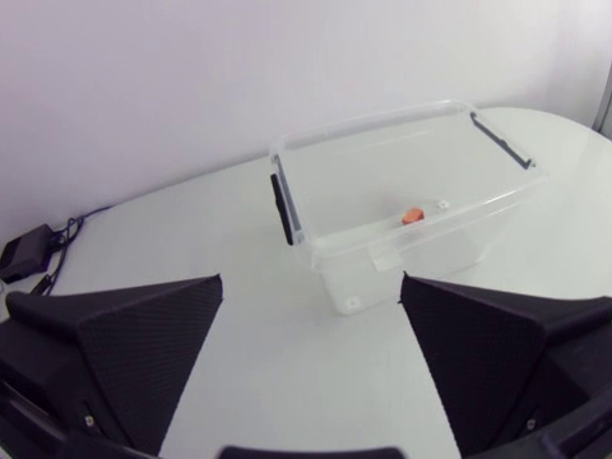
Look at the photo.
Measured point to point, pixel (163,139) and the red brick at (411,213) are 0.488 m apart.
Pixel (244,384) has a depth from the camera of 0.315 m.
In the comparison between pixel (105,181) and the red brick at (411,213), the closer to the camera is the red brick at (411,213).
